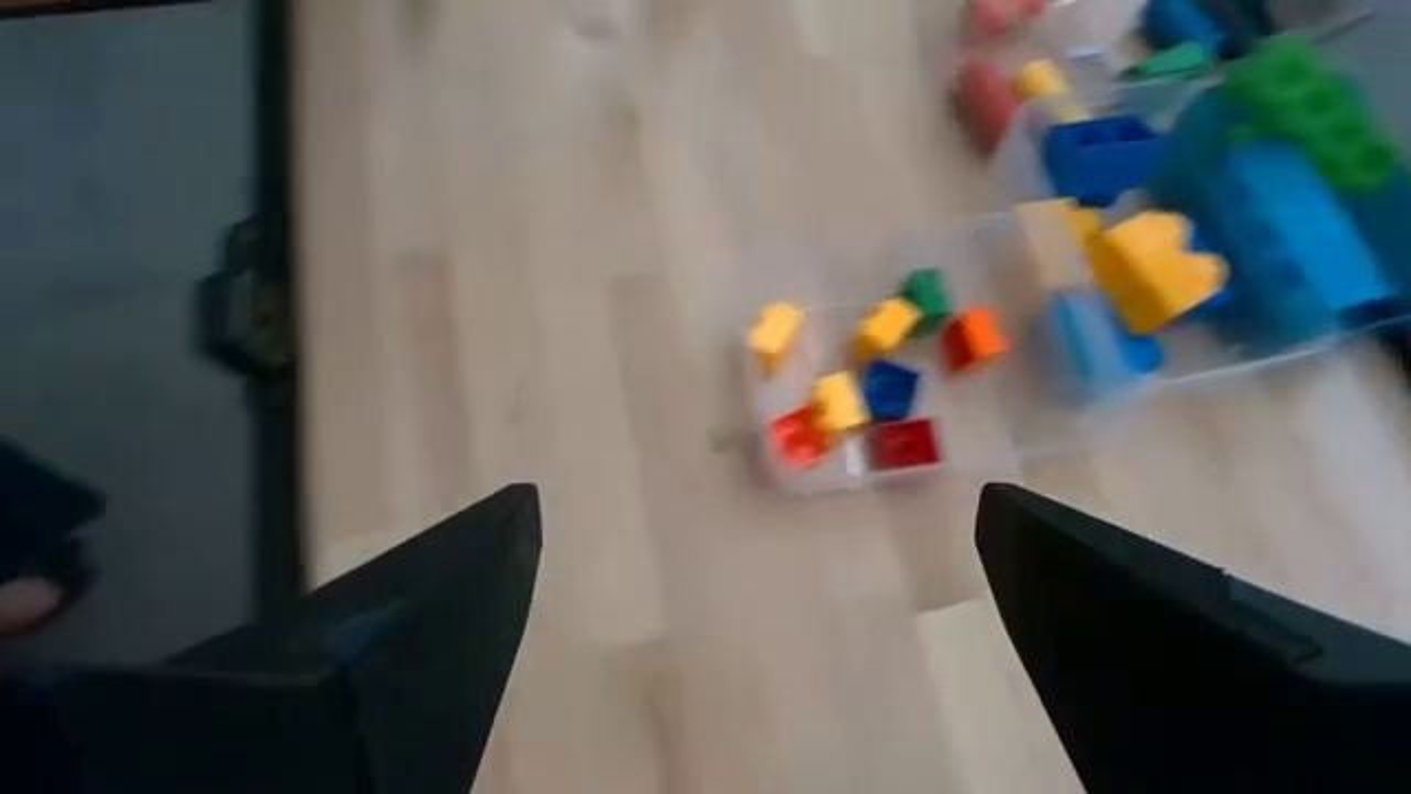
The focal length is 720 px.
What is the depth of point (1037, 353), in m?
0.471
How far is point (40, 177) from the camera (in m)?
1.398
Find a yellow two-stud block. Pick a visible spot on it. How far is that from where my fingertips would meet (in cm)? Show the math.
Where the fingertips would meet: pixel (771, 520), depth ≈ 10.9 cm
Yellow two-stud block: pixel (781, 316), depth ≈ 43.2 cm
Forward = object depth - fingertip depth = 43.2 - 10.9 = 32.3 cm
Right of the fingertips ≈ 3.7 cm
Down from the fingertips ≈ -6.7 cm
Distance = sqrt(forward^2 + right^2 + down^2) = sqrt(32.3^2 + 3.7^2 + (-6.7)^2) = 33.2 cm
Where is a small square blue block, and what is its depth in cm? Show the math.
Position in the image: (889, 378)
Edge pixels: (862, 386), (913, 398)
Size in pixels = sqrt((913 - 862)^2 + (398 - 386)^2) = 52 px
True size ≈ 3.1 cm
Depth = focal length * true size / size in pixels = 720 * 3.1 / 52 = 42.9 cm
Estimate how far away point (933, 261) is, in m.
0.491
